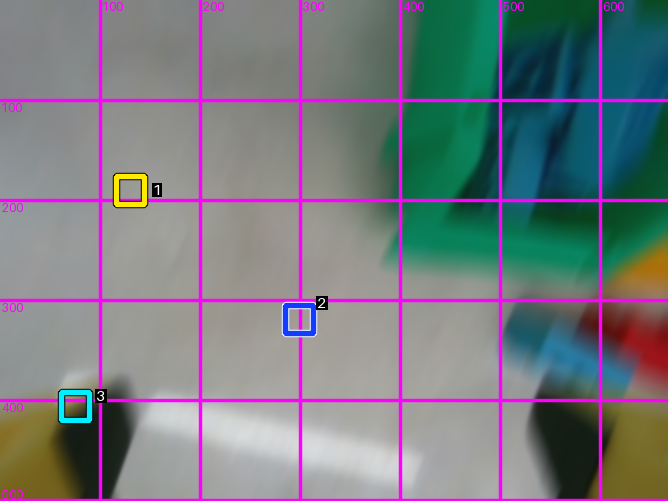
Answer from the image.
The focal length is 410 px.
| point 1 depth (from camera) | 18.7 cm |
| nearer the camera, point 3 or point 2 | point 3 |
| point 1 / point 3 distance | 13.1 cm |
